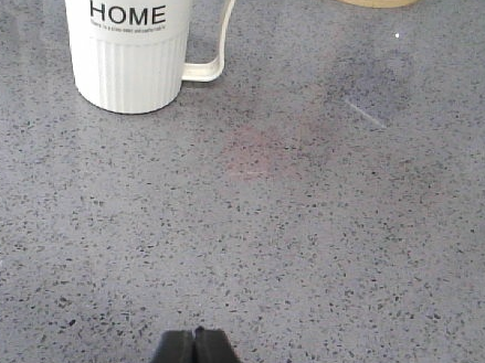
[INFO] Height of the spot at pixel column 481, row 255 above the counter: 0 inches
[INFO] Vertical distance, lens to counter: 9 inches
